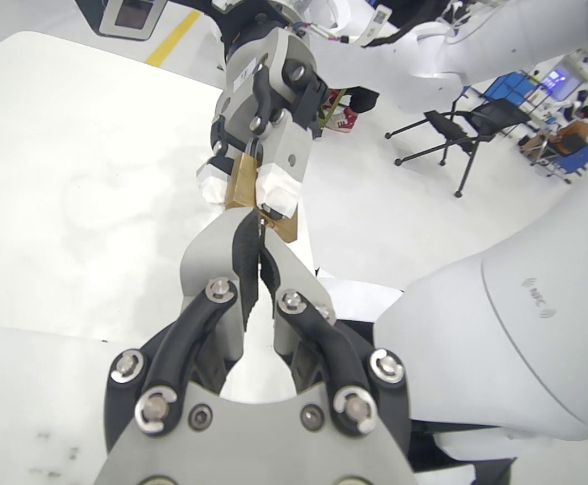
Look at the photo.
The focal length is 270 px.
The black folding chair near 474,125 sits 226.8cm from the camera.
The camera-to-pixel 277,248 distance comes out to 11.5cm.
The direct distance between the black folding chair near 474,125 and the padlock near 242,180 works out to 280.4cm.
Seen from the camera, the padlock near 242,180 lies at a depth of 12.5cm.
